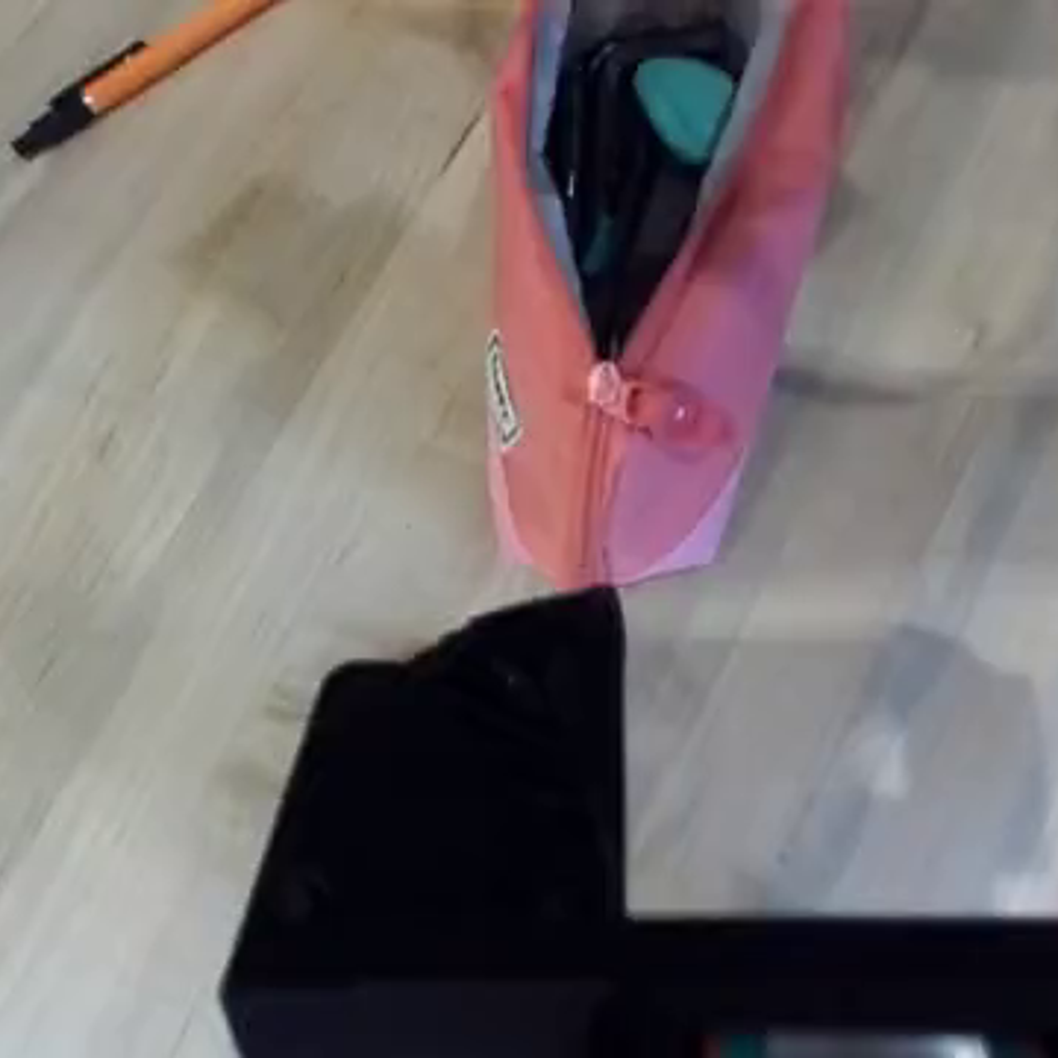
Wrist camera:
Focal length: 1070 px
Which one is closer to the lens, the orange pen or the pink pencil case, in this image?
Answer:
the pink pencil case
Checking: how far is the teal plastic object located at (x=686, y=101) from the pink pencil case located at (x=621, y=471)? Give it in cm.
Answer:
approx. 15.3 cm
